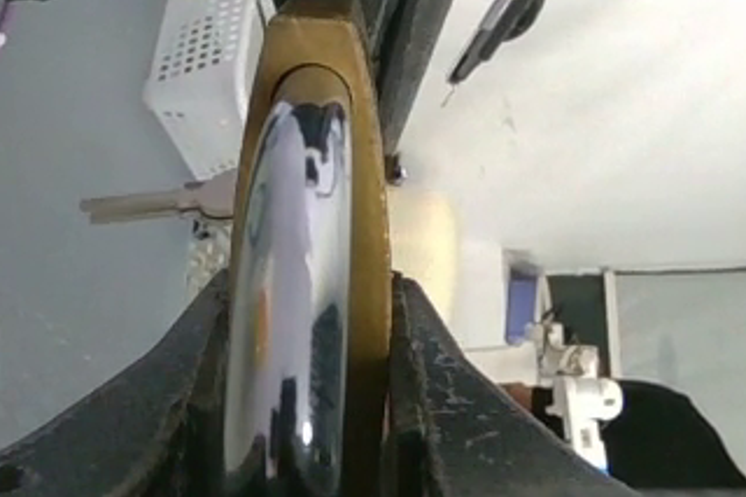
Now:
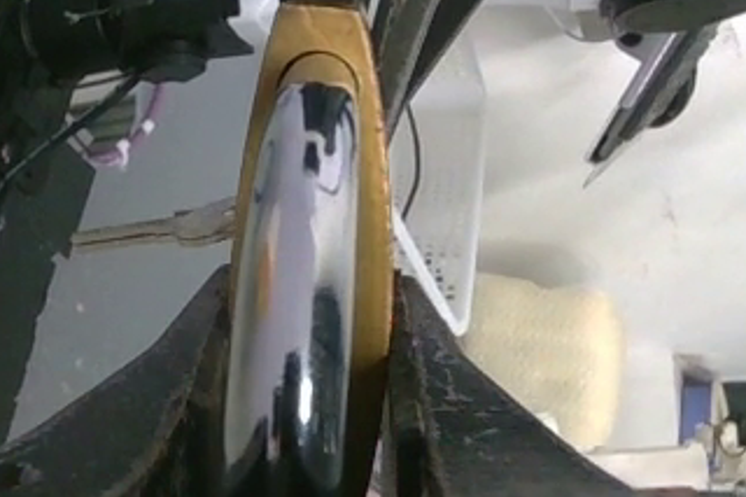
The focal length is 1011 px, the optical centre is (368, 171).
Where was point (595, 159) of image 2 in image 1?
[454, 79]
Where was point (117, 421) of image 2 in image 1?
on the gripper
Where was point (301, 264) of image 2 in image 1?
moved
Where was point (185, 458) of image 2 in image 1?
on the gripper
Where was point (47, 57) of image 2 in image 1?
out of view
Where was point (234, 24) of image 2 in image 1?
out of view
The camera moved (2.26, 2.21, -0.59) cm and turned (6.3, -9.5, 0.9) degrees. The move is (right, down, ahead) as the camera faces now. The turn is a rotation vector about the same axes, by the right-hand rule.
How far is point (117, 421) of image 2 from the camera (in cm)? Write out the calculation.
Same point in image 1: it moves with the camera, so can't triangulate
Depth by eye ~ 9.0 cm
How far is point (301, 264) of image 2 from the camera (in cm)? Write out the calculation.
Same point in image 1: it moved, so can't triangulate
Depth by eye ~ 9.6 cm
